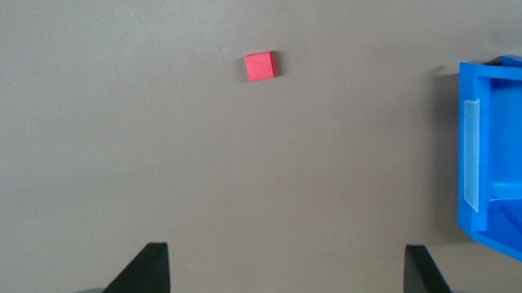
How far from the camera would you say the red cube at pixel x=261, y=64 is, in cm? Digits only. 55.7
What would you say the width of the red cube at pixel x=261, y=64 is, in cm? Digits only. 4.0
